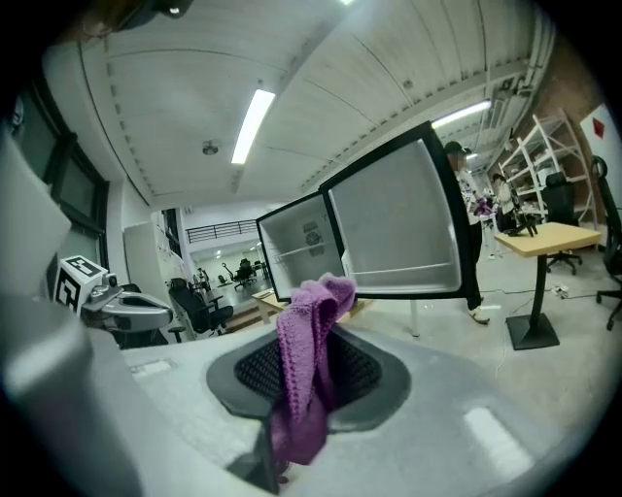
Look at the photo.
Is the separation between the point at (287, 354) and the camera under 10 centimeters?
yes

Next, the distance between the point at (420, 186) and the point at (214, 197). Answer in cm.
335.3

Looking at this photo, what's the depth of the point at (271, 337)? Answer in cm.
7.0

Compare the point at (254, 193) with the point at (420, 186): which one is closer to the camera?
point at (420, 186)

Please report the distance between the lens and the point at (400, 273). Answer in cm.
37.0

What's the depth to the point at (214, 197)? Answer in cm.
261.5

